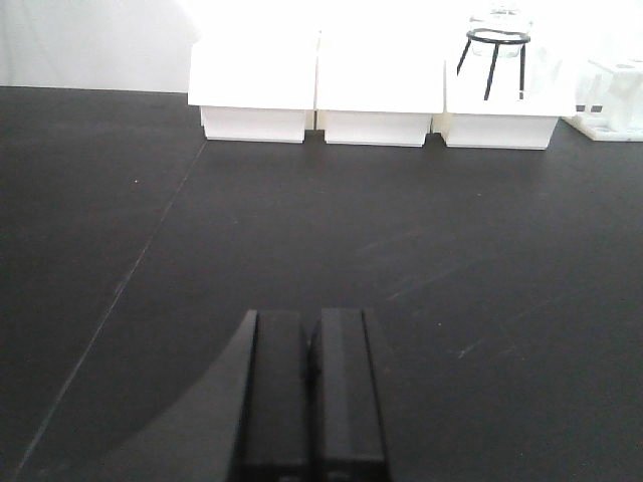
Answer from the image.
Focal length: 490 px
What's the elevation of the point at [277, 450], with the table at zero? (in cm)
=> Its height is 17 centimetres.
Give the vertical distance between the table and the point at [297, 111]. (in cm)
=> It's 4 centimetres up.
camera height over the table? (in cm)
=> The camera is at 24 centimetres.
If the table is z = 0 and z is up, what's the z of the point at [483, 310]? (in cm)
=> Its height is 0 centimetres.
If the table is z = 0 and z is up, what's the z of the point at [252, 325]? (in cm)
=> Its height is 17 centimetres.
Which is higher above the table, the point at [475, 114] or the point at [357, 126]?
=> The point at [475, 114] is higher.
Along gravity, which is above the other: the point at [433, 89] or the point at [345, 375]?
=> The point at [345, 375] is higher.
